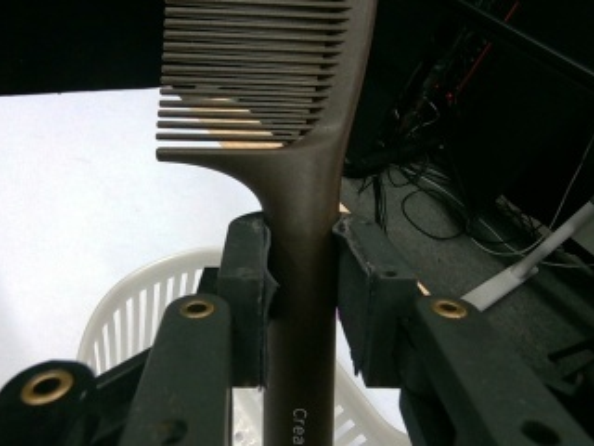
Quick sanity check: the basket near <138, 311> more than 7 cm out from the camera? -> Yes.
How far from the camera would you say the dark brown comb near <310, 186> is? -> 8.0 cm.
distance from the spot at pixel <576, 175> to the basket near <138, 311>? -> 162.6 cm.
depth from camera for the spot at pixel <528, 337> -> 131.6 cm.
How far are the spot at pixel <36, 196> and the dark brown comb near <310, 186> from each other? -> 28.1 cm.
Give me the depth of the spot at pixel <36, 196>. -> 28.2 cm.
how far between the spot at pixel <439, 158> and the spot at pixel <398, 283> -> 190.5 cm.
